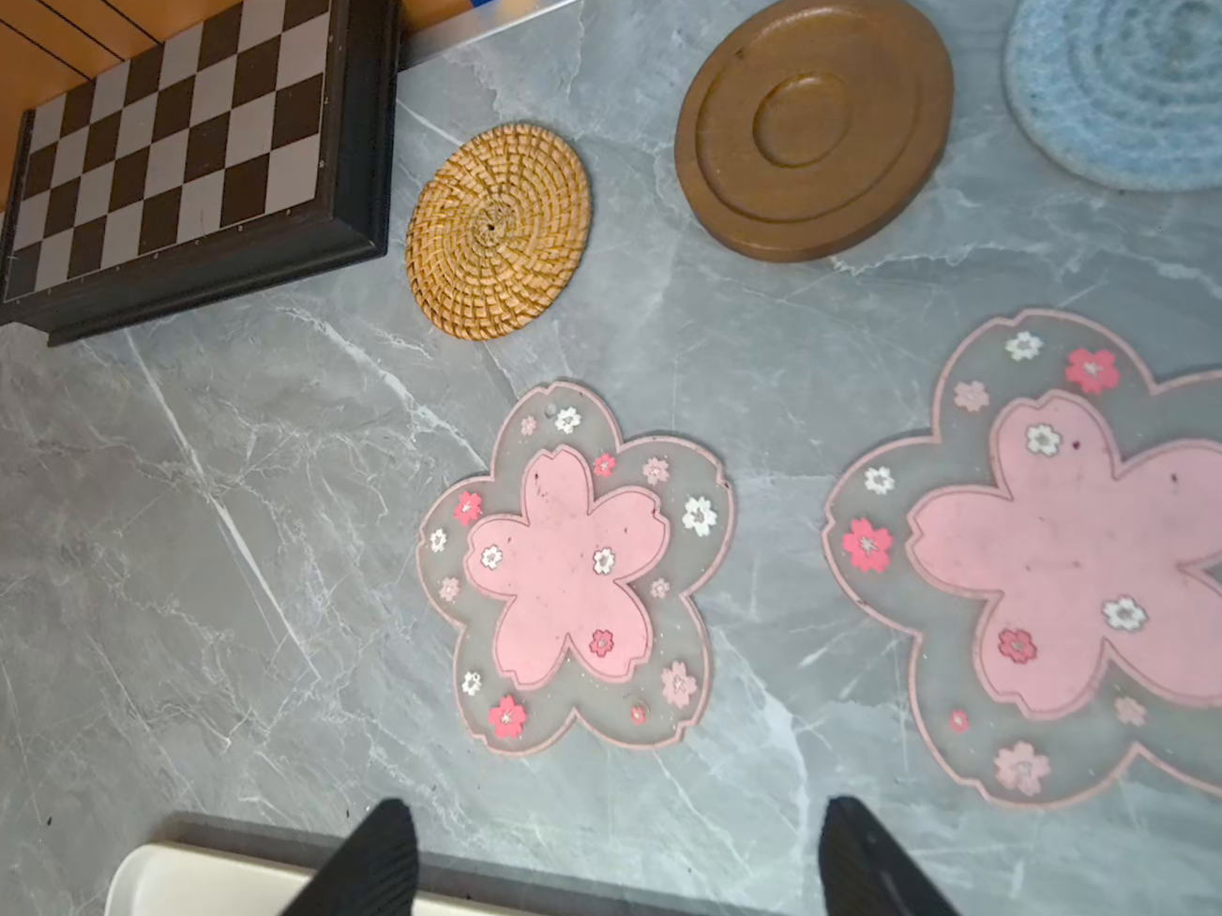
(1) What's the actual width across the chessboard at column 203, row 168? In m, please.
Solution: Maybe 0.163 meters.
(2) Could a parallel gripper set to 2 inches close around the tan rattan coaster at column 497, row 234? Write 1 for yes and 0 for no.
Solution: 0
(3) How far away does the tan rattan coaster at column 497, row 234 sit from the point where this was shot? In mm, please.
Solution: Around 318 millimeters.
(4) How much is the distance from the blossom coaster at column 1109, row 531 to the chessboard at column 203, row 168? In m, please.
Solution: Close to 0.469 meters.
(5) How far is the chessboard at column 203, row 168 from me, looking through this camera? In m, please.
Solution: Approximately 0.367 meters.
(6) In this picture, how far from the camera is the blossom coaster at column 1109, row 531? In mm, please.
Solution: The camera is 204 millimeters from the blossom coaster at column 1109, row 531.
